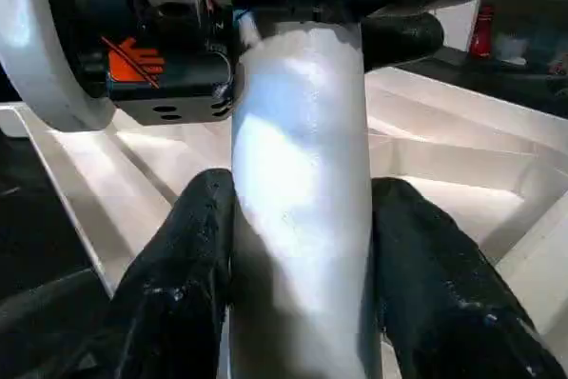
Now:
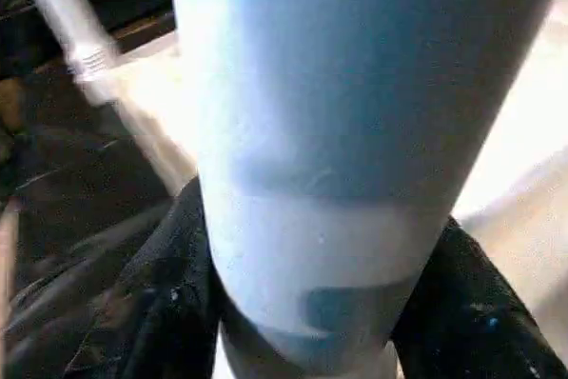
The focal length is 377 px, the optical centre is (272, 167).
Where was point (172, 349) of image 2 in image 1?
on the gripper
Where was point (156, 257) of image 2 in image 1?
on the gripper
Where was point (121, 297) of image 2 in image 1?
on the gripper
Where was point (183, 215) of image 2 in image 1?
on the gripper
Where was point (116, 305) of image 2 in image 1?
on the gripper
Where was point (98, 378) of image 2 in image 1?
on the gripper
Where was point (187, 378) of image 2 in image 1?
on the gripper
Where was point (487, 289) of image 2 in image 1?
on the gripper
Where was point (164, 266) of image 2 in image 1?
on the gripper
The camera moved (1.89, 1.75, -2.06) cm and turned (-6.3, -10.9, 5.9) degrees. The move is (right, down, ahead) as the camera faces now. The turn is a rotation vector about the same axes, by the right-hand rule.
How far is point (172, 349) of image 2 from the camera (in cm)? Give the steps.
In image 1: it moves with the camera, so can't triangulate
Depth by eye ≈ 6.1 cm
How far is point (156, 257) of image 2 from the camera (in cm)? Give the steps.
In image 1: it moves with the camera, so can't triangulate
Depth by eye ≈ 6.7 cm
